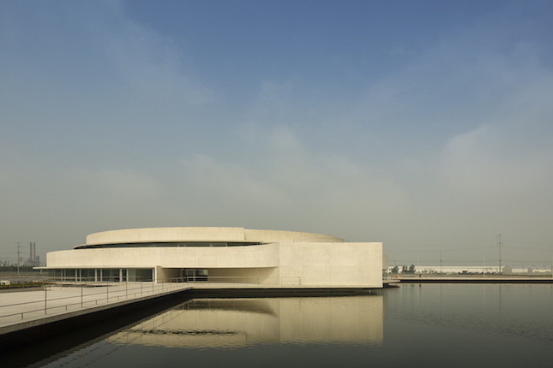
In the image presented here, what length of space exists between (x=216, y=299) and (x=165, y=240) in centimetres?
1397

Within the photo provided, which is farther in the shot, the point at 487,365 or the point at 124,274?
the point at 124,274

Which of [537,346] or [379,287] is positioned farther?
[379,287]

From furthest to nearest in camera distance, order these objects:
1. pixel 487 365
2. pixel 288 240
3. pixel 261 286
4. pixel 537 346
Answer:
pixel 288 240, pixel 261 286, pixel 537 346, pixel 487 365

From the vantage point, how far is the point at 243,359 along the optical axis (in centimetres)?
2080

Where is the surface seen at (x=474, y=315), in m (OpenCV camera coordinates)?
(13.82, 9.21, 34.57)

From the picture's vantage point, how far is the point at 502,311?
36.7m

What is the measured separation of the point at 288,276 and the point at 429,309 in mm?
19136

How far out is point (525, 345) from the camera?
23.1m

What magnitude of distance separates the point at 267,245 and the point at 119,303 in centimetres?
2499

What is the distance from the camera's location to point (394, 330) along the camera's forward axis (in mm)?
27405

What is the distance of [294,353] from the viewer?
72.3 ft

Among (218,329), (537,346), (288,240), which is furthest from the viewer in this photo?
(288,240)

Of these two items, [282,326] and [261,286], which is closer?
[282,326]

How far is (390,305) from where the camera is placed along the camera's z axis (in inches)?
1599

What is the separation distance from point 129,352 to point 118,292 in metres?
20.9

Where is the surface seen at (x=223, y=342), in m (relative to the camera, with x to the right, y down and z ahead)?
(-2.46, 7.50, 24.35)

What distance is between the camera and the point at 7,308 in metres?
28.2

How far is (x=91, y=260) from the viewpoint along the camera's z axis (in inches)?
2332

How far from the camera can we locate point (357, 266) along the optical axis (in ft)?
174

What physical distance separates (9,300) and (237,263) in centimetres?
2652

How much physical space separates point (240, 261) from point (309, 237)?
9.64 m

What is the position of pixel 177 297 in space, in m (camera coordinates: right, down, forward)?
(-8.97, 10.46, 47.68)
